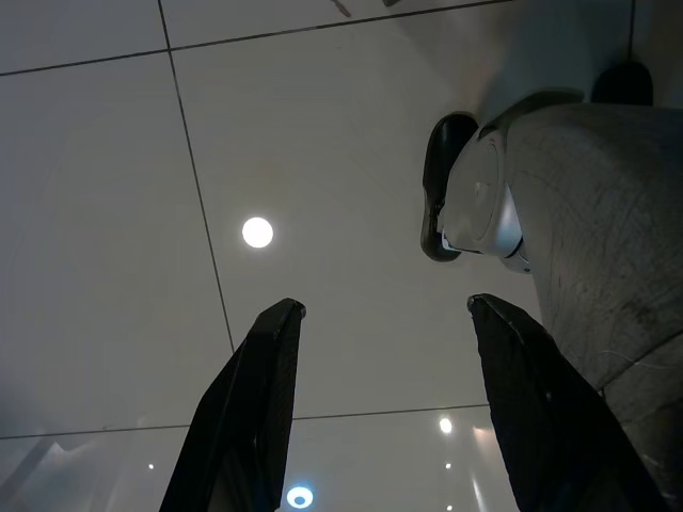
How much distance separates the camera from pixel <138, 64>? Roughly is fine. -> About 58 cm
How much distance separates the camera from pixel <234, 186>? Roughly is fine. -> About 63 cm
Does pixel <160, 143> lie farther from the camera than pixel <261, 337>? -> Yes
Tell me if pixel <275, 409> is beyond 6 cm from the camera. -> Yes
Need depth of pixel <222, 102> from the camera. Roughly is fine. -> About 59 cm
